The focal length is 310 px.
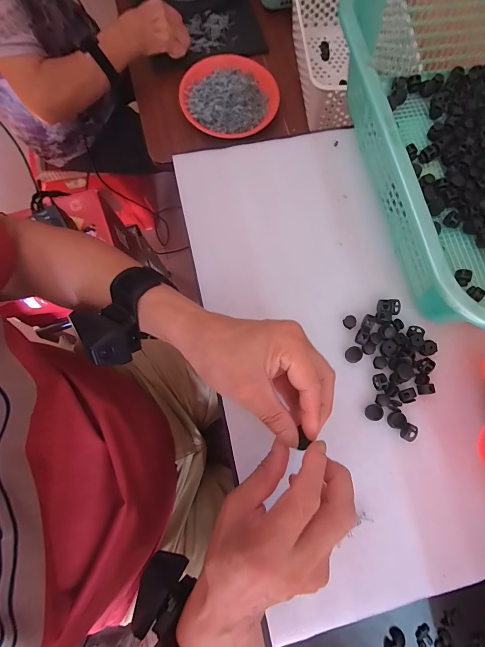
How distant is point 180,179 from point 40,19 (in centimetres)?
53.5

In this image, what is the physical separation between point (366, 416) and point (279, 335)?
0.511 feet

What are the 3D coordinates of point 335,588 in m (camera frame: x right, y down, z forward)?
(0.086, 0.246, 0.261)

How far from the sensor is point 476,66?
1.348 ft

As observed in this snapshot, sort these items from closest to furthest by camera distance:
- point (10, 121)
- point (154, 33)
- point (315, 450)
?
point (315, 450)
point (154, 33)
point (10, 121)

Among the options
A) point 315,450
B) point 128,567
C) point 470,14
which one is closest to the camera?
point 315,450

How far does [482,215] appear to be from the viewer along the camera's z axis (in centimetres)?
34.2

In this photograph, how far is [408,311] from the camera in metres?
0.324

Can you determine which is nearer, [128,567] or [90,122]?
[128,567]

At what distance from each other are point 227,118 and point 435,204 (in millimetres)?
471

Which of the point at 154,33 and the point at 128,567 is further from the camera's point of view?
the point at 154,33

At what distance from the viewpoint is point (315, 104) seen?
2.045 feet

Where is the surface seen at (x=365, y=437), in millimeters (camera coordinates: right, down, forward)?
(127, 118, 299)

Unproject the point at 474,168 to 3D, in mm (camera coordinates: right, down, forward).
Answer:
(277, -181, 356)

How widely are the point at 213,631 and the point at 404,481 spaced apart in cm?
20.6

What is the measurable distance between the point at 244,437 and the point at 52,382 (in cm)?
18.8

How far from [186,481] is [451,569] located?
1.073 feet

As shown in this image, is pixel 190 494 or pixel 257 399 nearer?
pixel 257 399

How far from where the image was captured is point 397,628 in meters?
0.261

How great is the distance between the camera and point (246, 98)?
665 millimetres

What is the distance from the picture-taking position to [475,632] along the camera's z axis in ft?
0.813

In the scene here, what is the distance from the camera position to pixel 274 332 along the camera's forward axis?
0.228m

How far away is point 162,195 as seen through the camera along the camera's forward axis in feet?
3.906
